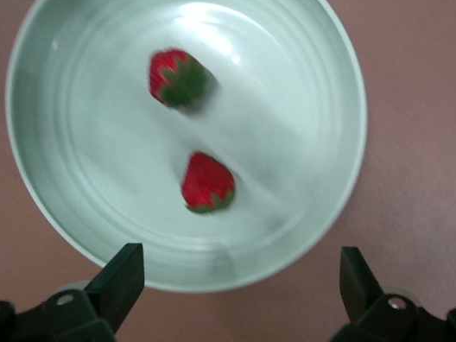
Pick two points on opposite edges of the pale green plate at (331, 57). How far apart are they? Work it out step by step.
Actual span: about 19.7 cm
Opposite edges: (6, 109), (366, 109)
Span in pixels = 366 - 6 = 360 px
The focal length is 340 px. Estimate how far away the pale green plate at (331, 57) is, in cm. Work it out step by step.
Depth = focal length * actual span / span in pixels = 340 * 19.7 / 360 = 18.6 cm
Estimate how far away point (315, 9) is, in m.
0.177
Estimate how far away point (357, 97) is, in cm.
18.0
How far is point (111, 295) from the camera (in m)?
0.120
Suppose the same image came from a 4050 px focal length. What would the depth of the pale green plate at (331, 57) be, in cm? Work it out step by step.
Depth = focal length * actual span / span in pixels = 4050 * 19.7 / 360 = 221.6 cm
